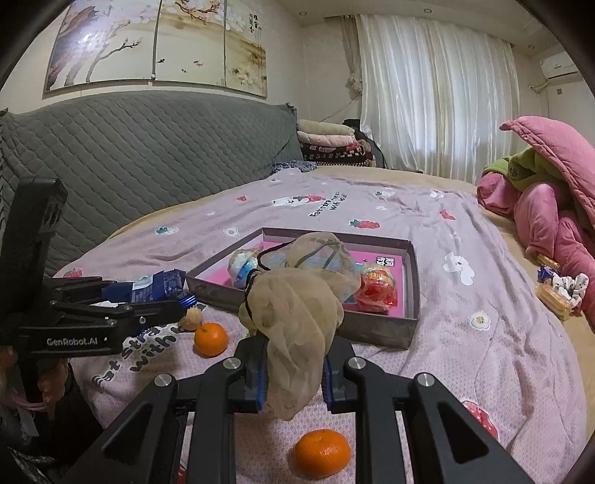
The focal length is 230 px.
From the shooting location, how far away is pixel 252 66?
4.495ft

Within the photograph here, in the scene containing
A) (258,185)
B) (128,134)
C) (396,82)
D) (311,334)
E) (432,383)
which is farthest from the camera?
(396,82)

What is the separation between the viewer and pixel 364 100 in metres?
2.157

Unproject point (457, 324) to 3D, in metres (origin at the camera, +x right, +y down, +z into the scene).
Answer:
(0.198, 0.078, 0.220)

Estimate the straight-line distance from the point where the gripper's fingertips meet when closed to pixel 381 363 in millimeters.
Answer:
119

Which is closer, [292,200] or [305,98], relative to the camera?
[292,200]

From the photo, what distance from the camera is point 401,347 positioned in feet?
0.672

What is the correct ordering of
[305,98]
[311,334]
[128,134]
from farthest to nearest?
[305,98], [128,134], [311,334]

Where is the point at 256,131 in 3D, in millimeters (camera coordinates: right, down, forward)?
(-258, -840, 1306)

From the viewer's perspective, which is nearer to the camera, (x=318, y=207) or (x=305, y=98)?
(x=318, y=207)

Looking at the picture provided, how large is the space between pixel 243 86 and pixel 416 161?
6.841 ft

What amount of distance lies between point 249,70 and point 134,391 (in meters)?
2.086

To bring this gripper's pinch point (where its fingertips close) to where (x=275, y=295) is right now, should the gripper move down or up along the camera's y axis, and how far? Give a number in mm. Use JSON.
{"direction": "up", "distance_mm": 21}

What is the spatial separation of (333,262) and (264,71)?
2.255 metres

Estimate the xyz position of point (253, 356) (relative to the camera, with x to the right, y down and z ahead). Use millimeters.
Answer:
(-17, 38, 84)

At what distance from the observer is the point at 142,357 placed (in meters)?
0.202

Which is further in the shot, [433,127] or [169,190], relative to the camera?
[433,127]

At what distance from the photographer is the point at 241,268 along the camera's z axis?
287 mm

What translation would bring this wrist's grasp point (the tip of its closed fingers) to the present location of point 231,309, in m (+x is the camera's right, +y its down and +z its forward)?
(-0.082, 0.026, 0.149)

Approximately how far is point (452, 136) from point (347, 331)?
2.875 metres

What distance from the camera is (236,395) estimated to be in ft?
0.217

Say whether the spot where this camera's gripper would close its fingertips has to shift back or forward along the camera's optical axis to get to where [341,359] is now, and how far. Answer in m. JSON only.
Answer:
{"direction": "back", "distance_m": 0.046}

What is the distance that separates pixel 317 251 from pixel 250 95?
6.392 ft

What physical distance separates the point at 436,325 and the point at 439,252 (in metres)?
0.222

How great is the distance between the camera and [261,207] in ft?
2.190

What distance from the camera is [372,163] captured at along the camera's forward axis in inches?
84.76

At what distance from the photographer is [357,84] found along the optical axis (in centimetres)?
209.9
